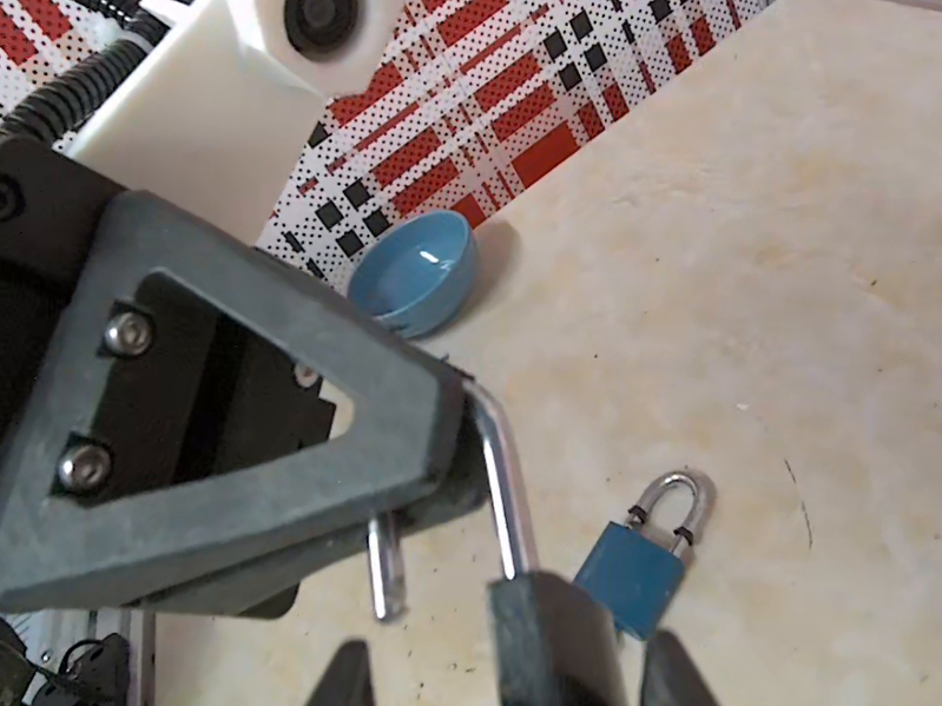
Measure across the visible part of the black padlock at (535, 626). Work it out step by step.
Actual span ≈ 1.4 cm
Edge pixels: (494, 632), (611, 617)
Span in the image = √((611 − 494)² + (632 − 617)²) = 118 px
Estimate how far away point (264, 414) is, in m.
0.157
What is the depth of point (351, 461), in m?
0.110
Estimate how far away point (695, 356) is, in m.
0.476
